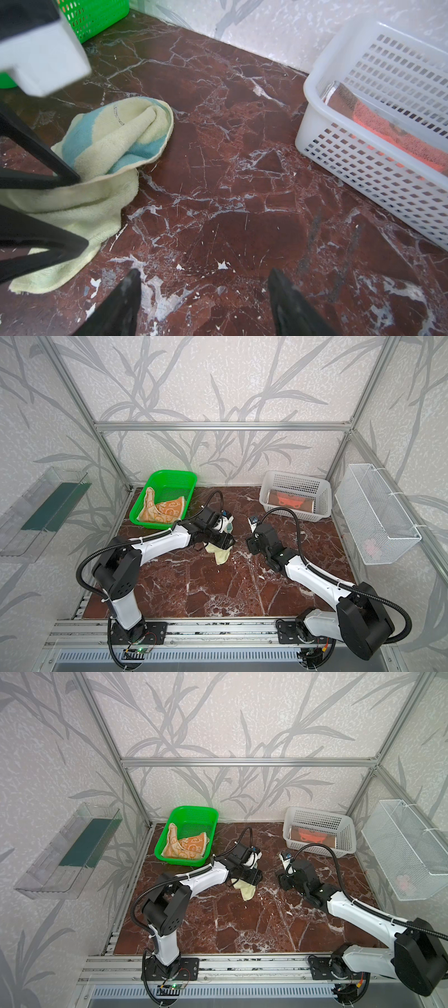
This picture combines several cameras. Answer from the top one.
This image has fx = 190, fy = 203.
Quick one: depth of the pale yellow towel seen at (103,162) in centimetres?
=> 18.5 centimetres
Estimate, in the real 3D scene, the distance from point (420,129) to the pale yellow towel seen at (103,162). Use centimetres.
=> 51.7 centimetres
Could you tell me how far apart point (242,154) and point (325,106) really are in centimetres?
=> 12.2 centimetres
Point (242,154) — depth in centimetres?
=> 29.9 centimetres
